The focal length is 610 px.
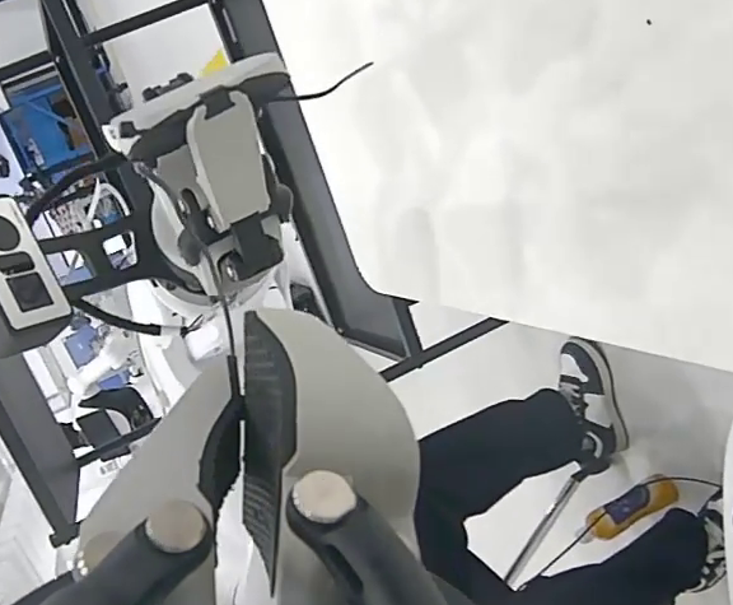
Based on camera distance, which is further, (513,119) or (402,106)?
(402,106)

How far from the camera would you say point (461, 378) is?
6.235ft

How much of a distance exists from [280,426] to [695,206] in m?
0.253

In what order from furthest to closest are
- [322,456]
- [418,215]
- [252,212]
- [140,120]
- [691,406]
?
[691,406], [418,215], [252,212], [140,120], [322,456]

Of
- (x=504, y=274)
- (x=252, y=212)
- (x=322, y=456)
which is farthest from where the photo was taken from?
(x=504, y=274)

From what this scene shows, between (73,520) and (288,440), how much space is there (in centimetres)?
95.1

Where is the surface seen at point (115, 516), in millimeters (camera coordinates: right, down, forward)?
(-37, 32, 83)

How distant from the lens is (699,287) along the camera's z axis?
30.5 cm

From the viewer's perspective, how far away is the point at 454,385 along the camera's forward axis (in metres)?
1.937

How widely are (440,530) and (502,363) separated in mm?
700

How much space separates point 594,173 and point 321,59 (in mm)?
290

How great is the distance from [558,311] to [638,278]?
0.248 feet

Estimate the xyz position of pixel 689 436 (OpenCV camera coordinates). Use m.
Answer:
(0.570, 0.249, 1.159)

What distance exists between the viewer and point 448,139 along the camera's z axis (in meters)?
0.425

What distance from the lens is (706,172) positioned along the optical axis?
276 mm

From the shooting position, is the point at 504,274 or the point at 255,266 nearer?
the point at 255,266

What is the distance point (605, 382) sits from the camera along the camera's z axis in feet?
4.019

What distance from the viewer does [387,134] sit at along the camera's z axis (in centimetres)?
49.0

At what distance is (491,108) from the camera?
374 millimetres

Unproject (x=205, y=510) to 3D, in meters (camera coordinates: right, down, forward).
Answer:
(-0.023, 0.031, 0.084)

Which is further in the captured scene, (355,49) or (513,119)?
(355,49)

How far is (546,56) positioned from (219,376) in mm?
277

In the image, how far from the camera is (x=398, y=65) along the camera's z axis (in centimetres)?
43.5
